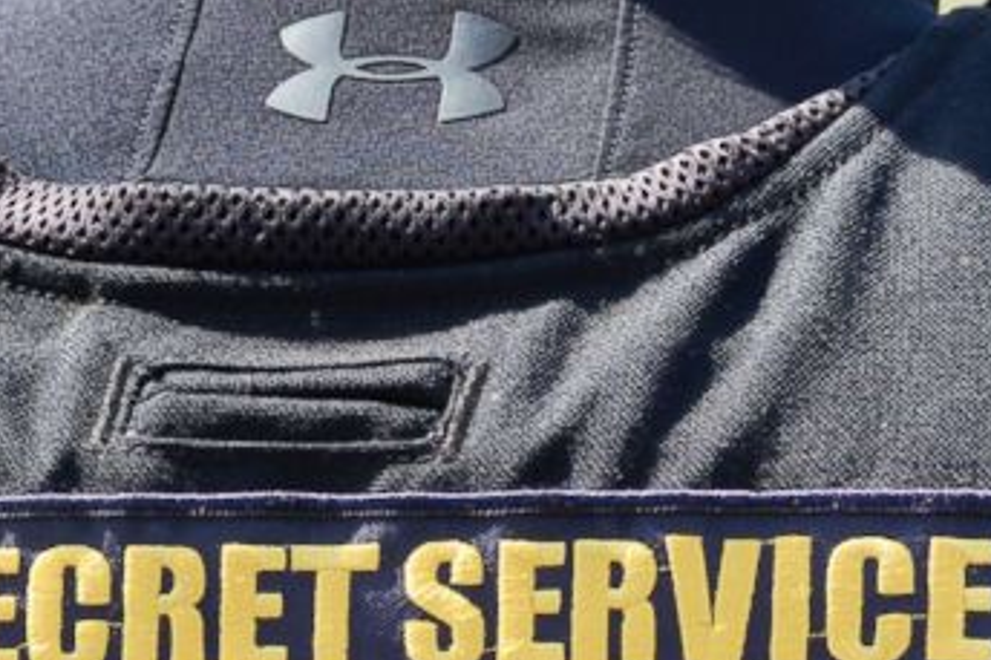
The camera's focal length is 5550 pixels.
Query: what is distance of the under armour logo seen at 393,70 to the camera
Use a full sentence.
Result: Measured from the camera, the under armour logo seen at 393,70 is 41.7 in away.
